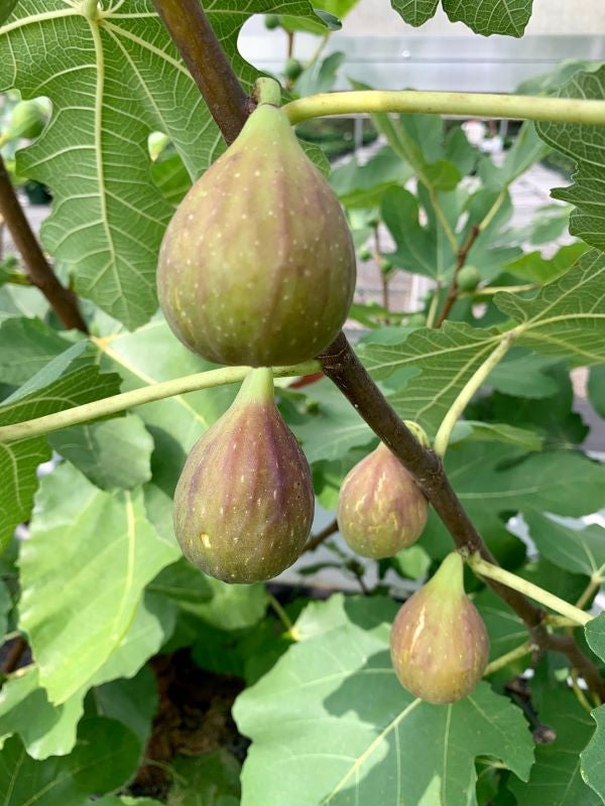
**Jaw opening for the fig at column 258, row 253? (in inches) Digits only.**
1.7

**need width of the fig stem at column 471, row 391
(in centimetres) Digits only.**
0.4

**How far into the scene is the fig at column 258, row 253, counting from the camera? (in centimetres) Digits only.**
22.8

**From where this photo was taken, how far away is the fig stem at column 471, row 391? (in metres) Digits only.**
0.328

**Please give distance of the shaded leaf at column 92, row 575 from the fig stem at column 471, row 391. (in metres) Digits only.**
0.190

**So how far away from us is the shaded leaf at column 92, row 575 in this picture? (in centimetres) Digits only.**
43.6

